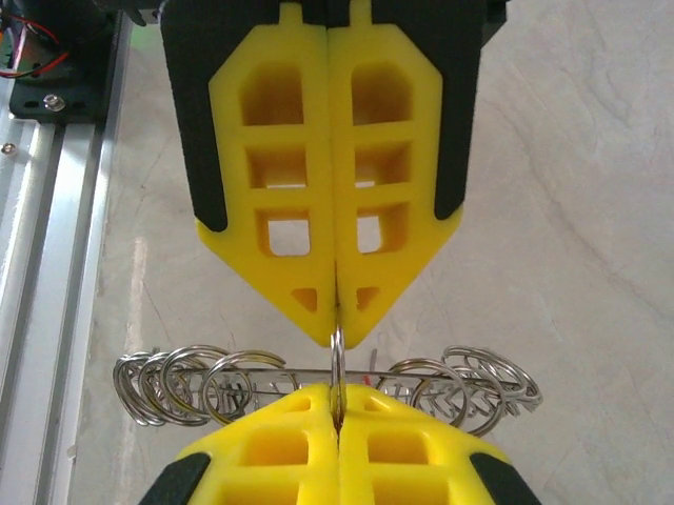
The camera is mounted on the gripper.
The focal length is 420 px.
> Estimate the distance that separates the point at [475, 311] and the point at [566, 262]. [mm]
93 millimeters
> The point at [475, 311] is how far from the camera in mm?
308 millimeters
> Does the camera see the point at [375, 211] at a greater distance than the point at [562, 430]?
no
> Find the depth of the point at [144, 318]. [mm]
281 millimeters
> Tell me the distance between the point at [375, 211] and the point at [207, 97]. [mm]
37 millimeters
